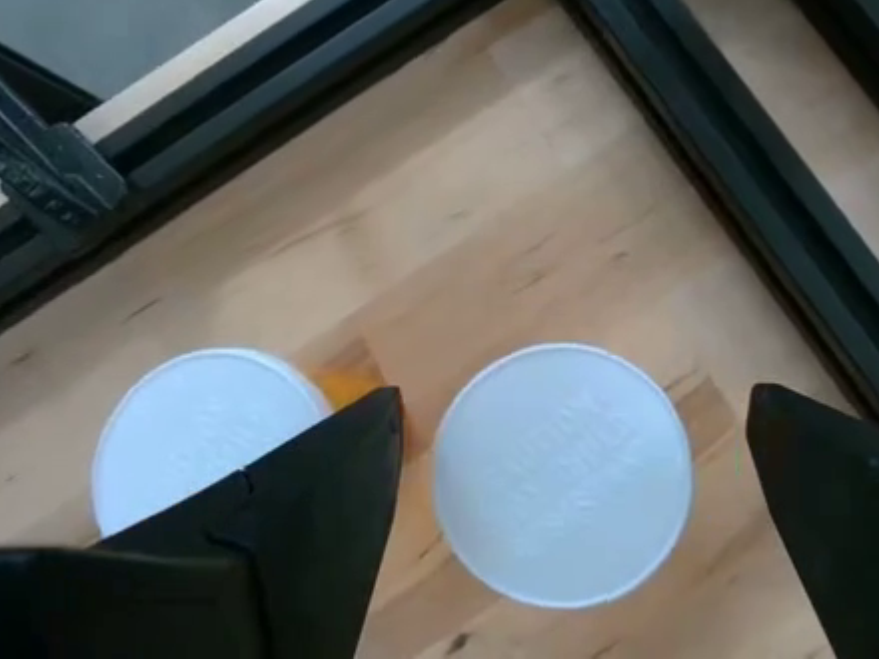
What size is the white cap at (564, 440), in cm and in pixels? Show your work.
Real size ~ 4.1 cm
Opposite edges: (558, 605), (569, 344)
Size in pixels = sqrt((569 - 558)**2 + (605 - 344)**2) = 261 px
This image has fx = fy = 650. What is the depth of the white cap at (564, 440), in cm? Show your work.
Distance from the camera = focal length * real size / size in pixels = 650 * 4.1 / 261 = 10.2 cm
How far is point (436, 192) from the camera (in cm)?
18.6
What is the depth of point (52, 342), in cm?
18.8
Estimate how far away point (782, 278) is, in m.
0.164
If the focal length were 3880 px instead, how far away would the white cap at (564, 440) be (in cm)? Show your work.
Distance from the camera = focal length * real size / size in pixels = 3880 * 4.1 / 261 = 61.0 cm
